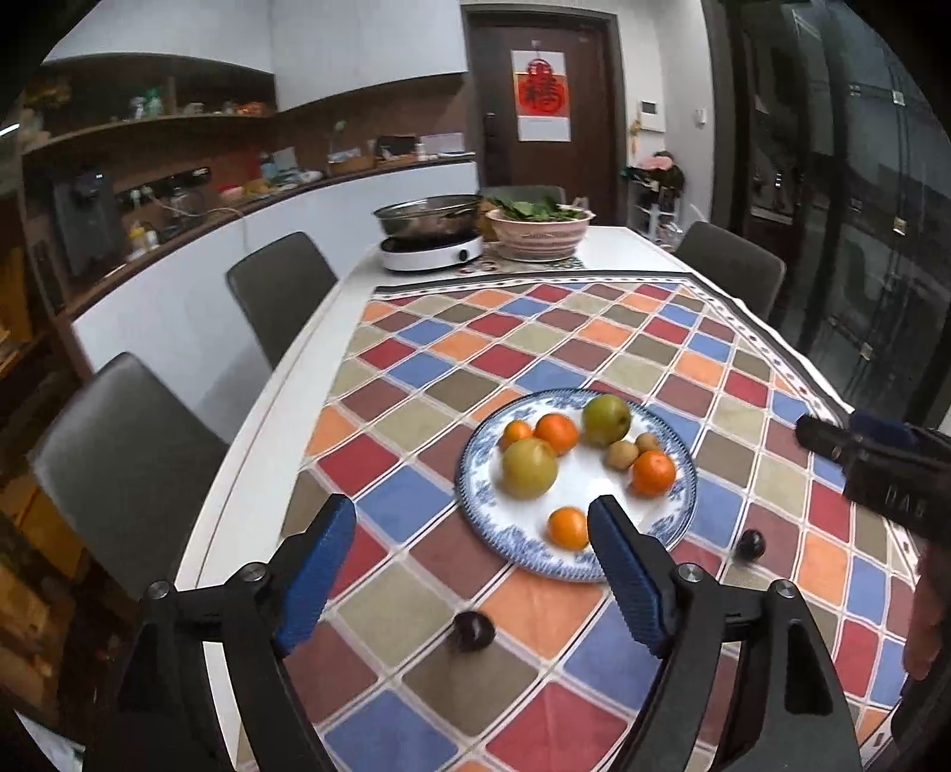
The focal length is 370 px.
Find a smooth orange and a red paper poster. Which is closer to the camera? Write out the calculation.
Smooth orange: pixel (553, 427), depth ≈ 32.6 cm
Red paper poster: pixel (533, 111), depth ≈ 173.6 cm
Depths: 32.6 < 173.6
Answer: smooth orange
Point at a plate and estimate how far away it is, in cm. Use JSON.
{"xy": [513, 526], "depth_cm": 27.8}
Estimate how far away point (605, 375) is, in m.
0.436
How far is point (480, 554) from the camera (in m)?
0.272
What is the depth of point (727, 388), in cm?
39.3
